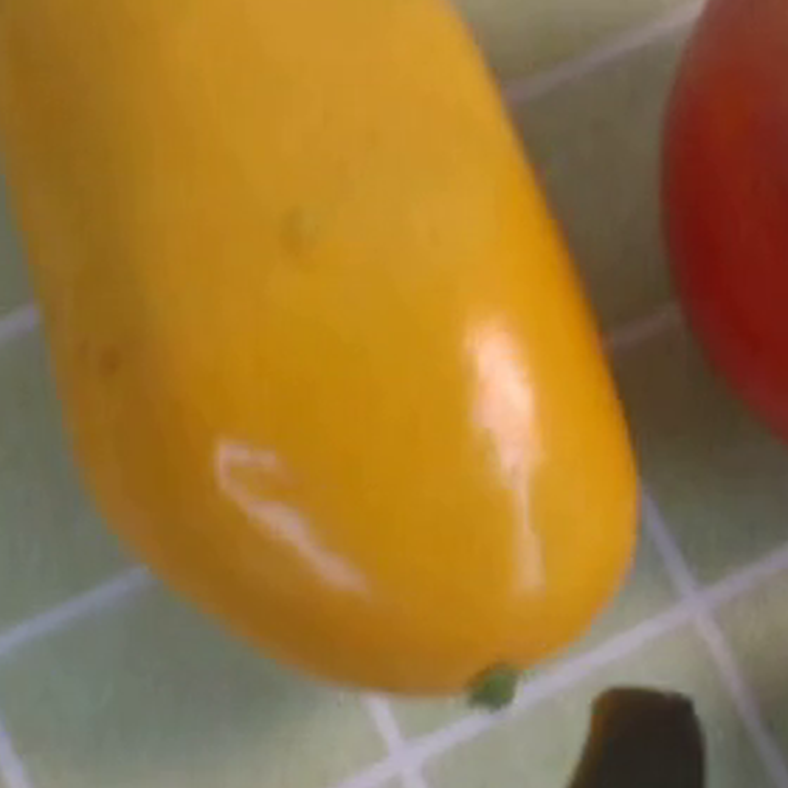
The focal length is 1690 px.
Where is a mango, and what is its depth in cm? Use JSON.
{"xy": [339, 395], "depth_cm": 19.6}
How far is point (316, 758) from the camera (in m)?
0.243
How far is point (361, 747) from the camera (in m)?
0.244
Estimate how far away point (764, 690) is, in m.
0.251
